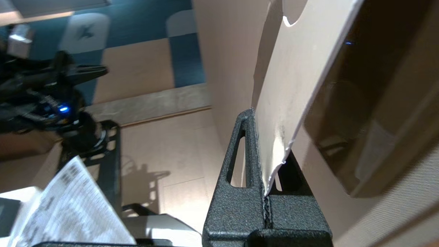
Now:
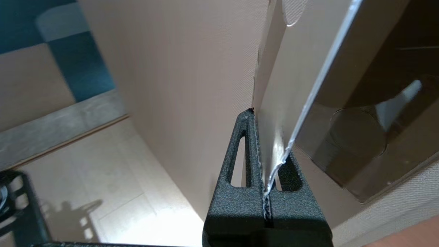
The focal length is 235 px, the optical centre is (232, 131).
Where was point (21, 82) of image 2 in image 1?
[143, 65]
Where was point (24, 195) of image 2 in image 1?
[114, 141]
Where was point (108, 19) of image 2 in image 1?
[206, 16]
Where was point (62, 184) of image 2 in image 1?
[146, 150]
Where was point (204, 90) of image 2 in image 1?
[255, 78]
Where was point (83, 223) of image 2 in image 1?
[151, 186]
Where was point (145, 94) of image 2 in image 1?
[221, 85]
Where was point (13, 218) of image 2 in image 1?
[103, 154]
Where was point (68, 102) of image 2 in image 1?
[169, 86]
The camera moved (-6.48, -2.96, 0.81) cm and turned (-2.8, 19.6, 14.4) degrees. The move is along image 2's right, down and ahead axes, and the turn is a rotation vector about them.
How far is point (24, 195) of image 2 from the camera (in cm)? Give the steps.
Match in image 1: (114, 141)
Lens distortion: small
With the camera's turn undone = (114, 141) rotated by (2.8, -19.6, -14.4) degrees = (-4, 180)
Parallax in x = -4 − 24 = -28 px
Pixels from centre = -4 − 232 = -236 px
Depth = (focal length × move right − pixels from centre × move ahead) / parallax = (235 × (-6.48) − (-236) × 0.81) / (-28) = (-1522.8 − (-191.16)) / (-28) = -1331.64 / (-28) = 47.6 cm
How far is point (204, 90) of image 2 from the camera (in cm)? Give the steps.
Match in image 1: (255, 78)
Lens distortion: small
With the camera's turn undone = (255, 78) rotated by (2.8, -19.6, -14.4) degrees = (158, 70)
Parallax in x = 158 − 204 = -46 px
Pixels from centre = 158 − 232 = -74 px
Depth = (focal length × move right − pixels from centre × move ahead) / parallax = (235 × (-6.48) − (-74) × 0.81) / (-46) = (-1522.8 − (-59.94)) / (-46) = -1462.86 / (-46) = 31.8 cm
